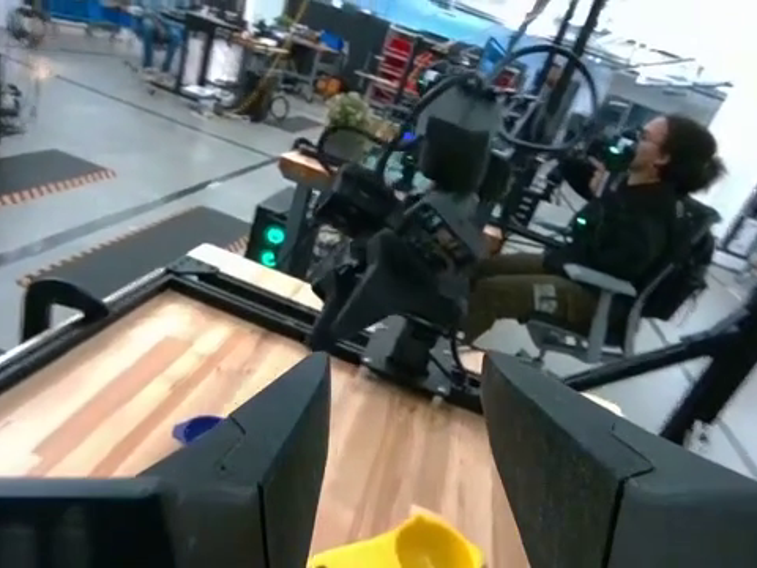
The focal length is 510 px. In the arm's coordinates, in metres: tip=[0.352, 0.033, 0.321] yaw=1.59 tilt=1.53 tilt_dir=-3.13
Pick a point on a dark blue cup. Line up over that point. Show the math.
Dark blue cup: pixel (182, 428)
Spot straight below the gripper: below the image
Error right in the image: about -0.107 m
Error up in the image: about 0.313 m
Image right, in the arm's axes = (cos(yaw), sin(yaw)) = (cos(1.59), sin(1.59)) = (-0.019, 1.000)
Image up, in the arm's axes = (-sin(yaw), cos(yaw)) = (-1.000, -0.019)
Move = error right * image right + error up * image up = -0.107 * (-0.019, 1.000) + 0.313 * (-1.000, -0.019) = (-0.311, -0.113) m
Target = tip + move = (0.352, 0.033) + (-0.311, -0.113) = (0.041, -0.080) m
Distance to move = sqrt((-0.311)^2 + (-0.113)^2) = 0.331 m
Lined up to begin with (within 0.02 m)? 0.331 >= 0.02, so no
